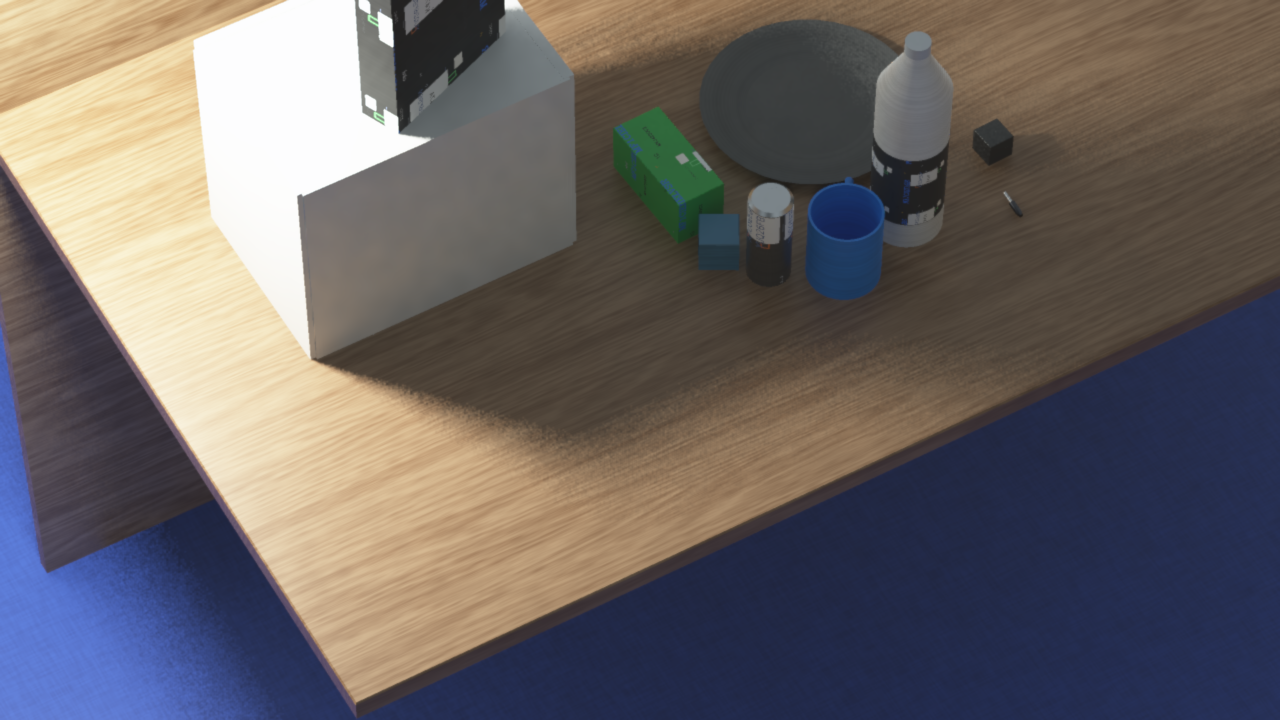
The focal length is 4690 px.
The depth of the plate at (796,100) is 5.64 metres.
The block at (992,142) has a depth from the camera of 5.56 metres.
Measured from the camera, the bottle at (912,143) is 5.36 metres away.
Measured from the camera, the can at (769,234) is 5.38 metres away.
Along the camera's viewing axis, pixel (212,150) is 5.40 metres out.
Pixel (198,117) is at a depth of 5.63 metres.
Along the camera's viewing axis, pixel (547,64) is 5.29 metres out.
